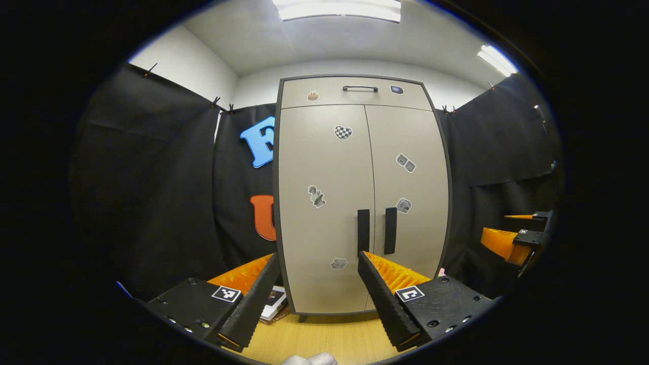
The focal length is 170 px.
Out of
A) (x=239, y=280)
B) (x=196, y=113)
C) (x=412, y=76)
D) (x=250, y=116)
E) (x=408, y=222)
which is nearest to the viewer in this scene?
(x=239, y=280)

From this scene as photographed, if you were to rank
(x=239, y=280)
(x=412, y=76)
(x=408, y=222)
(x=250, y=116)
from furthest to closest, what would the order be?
1. (x=412, y=76)
2. (x=250, y=116)
3. (x=408, y=222)
4. (x=239, y=280)

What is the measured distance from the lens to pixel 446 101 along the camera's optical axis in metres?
1.191

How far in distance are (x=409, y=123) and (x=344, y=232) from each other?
0.428 meters

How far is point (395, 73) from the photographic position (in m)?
1.320

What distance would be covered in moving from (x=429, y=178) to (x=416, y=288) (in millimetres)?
451

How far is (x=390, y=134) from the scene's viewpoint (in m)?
0.431

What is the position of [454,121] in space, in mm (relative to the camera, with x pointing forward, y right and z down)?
(738, 879, -487)

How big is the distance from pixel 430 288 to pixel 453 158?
3.328ft

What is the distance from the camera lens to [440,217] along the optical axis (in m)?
0.405

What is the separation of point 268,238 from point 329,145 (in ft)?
2.567

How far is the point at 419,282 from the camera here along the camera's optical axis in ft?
0.250

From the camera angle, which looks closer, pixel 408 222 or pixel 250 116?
pixel 408 222

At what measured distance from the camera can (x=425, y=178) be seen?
1.377 ft

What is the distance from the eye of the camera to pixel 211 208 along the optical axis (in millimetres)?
826

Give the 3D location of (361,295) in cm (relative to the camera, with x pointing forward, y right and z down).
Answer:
(41.7, 12.9, 42.0)

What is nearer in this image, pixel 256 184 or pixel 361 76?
pixel 361 76

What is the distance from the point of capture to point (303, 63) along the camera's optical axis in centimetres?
142.3

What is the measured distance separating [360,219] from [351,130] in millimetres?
282

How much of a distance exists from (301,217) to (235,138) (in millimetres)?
896

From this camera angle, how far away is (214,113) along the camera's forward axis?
83.4 centimetres

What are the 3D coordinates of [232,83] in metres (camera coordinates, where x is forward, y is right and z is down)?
(1.435, -1.157, -1.480)

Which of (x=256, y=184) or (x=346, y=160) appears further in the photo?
(x=256, y=184)
